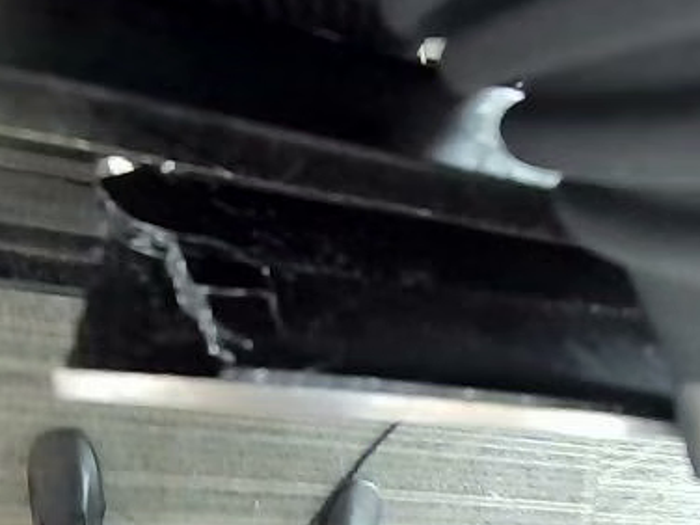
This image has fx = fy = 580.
depth of the spot at pixel (28, 60): 9.9 cm
straight-line distance the spot at pixel (28, 60) to the spot at pixel (289, 367): 6.7 cm
estimated depth of the spot at pixel (527, 261): 11.2 cm
the spot at pixel (170, 200) distance from the spot at pixel (598, 302): 8.6 cm
d(the spot at pixel (537, 356), the spot at pixel (414, 157)): 4.4 cm
the spot at pixel (170, 200) vs the spot at pixel (414, 157) closest: The spot at pixel (414, 157)
